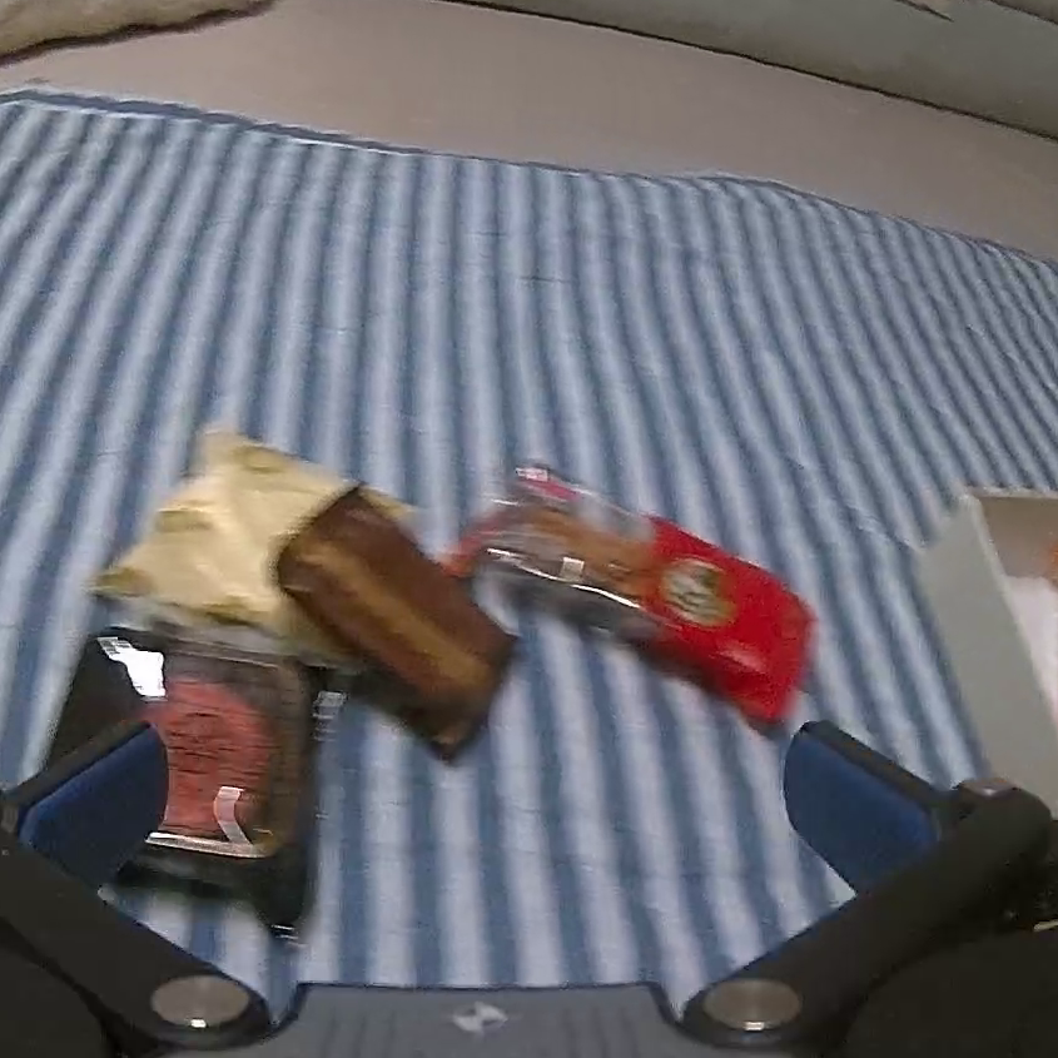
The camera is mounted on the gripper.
In real life, the brown bar is about 0.08 m long.
Of the pair the red circle and the red snack pack, the one farther out is the red snack pack.
Of the pair the blue striped cloth and the cream packet, the one farther out is the blue striped cloth.
